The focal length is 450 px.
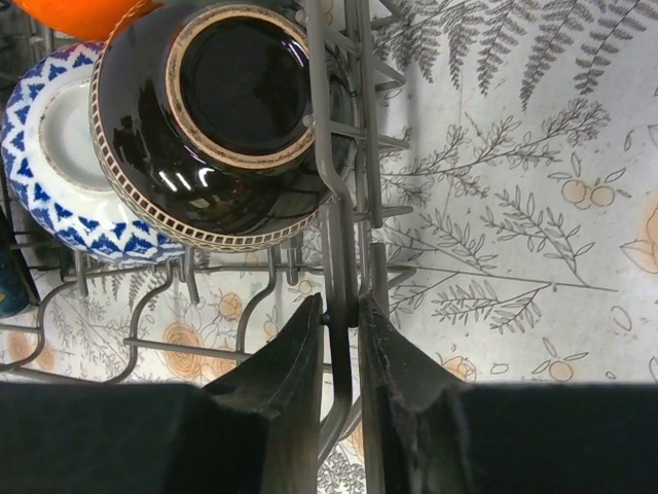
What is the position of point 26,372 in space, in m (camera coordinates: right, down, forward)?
(-0.271, 0.112, 0.402)

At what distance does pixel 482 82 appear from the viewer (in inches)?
7.49

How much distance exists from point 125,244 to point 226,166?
9.1cm

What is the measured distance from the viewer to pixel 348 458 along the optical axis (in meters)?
0.25

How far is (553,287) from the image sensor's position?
185mm

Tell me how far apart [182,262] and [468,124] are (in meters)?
0.19

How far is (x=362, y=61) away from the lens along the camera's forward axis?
0.16 m

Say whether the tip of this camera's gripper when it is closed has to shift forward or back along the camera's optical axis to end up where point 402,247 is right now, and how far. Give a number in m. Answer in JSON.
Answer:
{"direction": "forward", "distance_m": 0.068}

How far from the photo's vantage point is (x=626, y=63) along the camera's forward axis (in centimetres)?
16.4

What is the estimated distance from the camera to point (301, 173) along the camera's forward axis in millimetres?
158

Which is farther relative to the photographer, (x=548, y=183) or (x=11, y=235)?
(x=11, y=235)

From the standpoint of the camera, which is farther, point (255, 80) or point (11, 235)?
point (11, 235)

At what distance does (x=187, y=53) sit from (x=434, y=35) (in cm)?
11.4

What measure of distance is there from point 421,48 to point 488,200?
7.6 centimetres

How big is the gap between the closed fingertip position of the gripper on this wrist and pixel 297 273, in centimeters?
10.3

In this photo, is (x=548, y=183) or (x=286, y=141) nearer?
(x=286, y=141)

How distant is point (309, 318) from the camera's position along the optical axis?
0.390 ft

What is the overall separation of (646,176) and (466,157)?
6.9cm

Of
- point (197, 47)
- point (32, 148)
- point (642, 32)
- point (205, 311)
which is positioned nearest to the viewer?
point (197, 47)

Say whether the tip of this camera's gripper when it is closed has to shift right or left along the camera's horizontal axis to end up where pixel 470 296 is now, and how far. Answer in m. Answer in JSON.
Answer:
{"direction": "right", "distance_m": 0.061}

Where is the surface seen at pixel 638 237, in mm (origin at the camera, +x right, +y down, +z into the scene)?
(121, -4, 168)

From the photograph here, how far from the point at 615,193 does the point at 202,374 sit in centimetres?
25.7

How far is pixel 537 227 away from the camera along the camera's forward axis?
0.19 meters

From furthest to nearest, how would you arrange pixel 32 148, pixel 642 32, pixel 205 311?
1. pixel 205 311
2. pixel 32 148
3. pixel 642 32

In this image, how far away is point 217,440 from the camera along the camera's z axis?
39 mm

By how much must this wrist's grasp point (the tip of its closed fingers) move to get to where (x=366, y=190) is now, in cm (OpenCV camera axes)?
(1.0, -4.1, 2.1)

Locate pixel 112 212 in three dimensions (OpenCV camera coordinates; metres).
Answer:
(-0.095, -0.015, 0.198)
